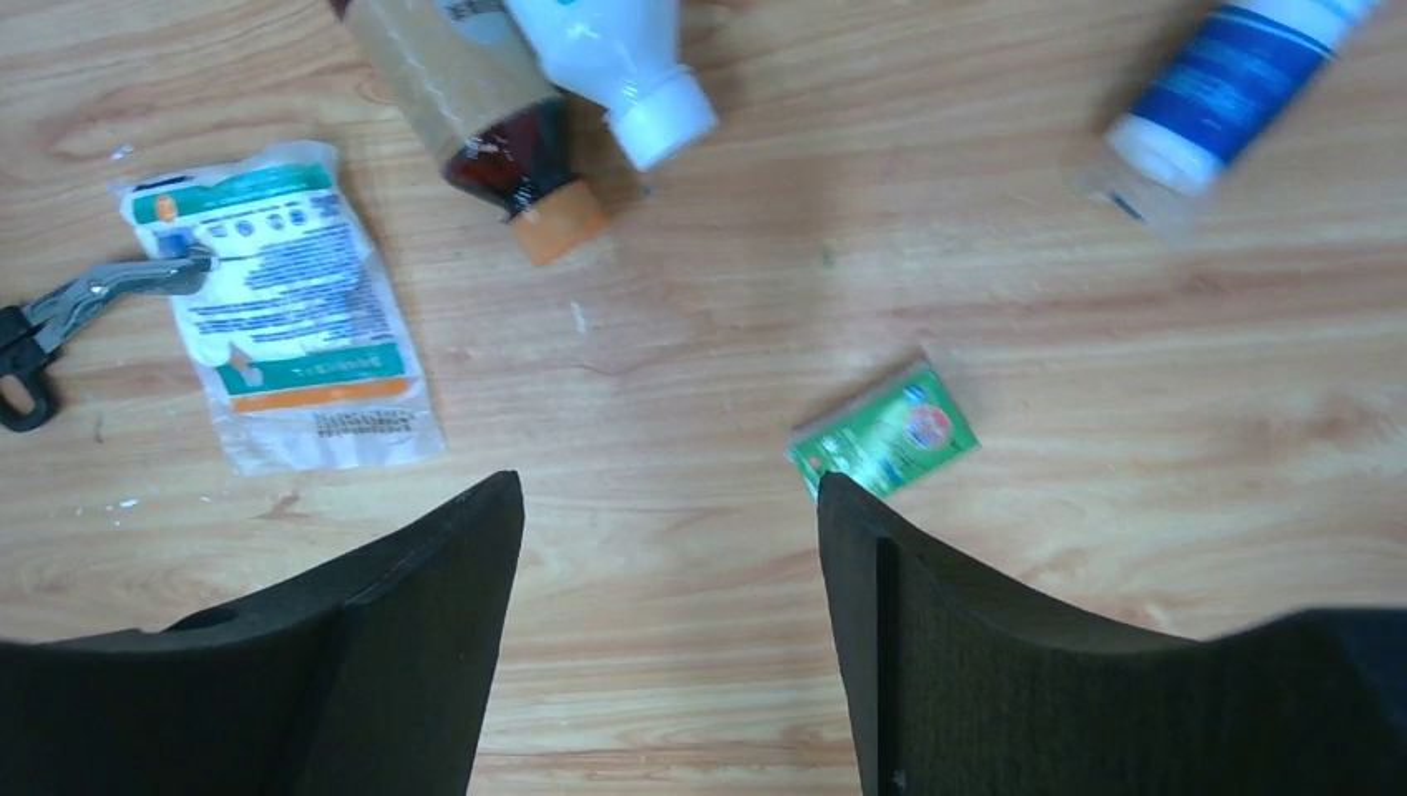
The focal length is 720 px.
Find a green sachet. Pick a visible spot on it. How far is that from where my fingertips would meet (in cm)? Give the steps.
Where the fingertips would meet: at (668, 488), depth ≈ 14.9 cm
Green sachet: at (883, 430), depth ≈ 24.4 cm
Forward = object depth - fingertip depth = 24.4 - 14.9 = 9.5 cm
Right of the fingertips ≈ 7.0 cm
Down from the fingertips ≈ -0.7 cm
Total distance = √(forward² + right² + down²) = √(9.5² + 7.0² + (-0.7)²) = 11.8 cm
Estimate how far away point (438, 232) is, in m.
0.258
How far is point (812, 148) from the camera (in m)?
0.235
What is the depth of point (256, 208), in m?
0.245
